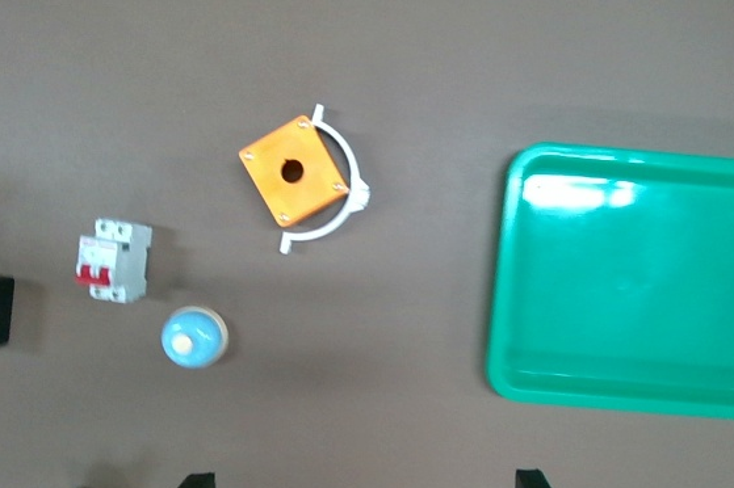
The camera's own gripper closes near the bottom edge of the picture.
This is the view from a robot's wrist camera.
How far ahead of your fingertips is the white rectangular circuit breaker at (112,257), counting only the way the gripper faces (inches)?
12.6 in
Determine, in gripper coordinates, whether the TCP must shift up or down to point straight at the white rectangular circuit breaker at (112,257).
Up
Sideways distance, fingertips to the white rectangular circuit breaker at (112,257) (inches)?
Left 10.0 in
